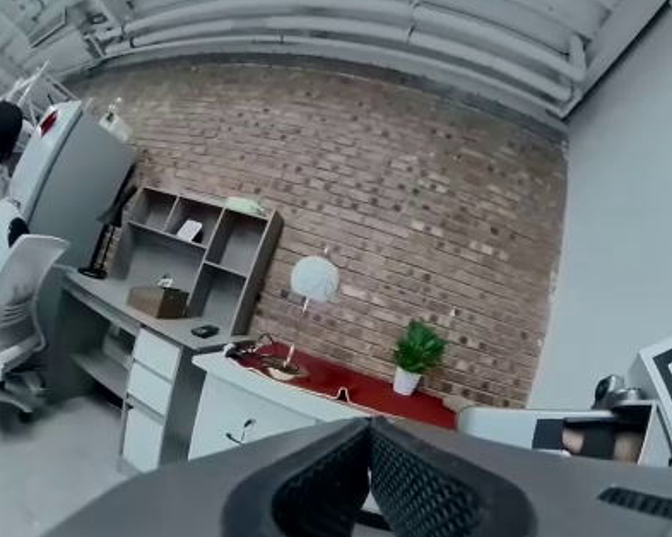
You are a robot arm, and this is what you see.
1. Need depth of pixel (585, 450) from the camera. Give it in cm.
About 8.9 centimeters.
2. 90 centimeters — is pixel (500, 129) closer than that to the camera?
No
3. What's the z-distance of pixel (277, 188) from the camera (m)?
Its depth is about 1.358 meters.
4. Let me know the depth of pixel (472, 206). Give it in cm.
122.4 centimeters.
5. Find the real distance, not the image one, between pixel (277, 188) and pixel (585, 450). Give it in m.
About 1.448 meters.
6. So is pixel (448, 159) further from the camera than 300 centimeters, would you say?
No
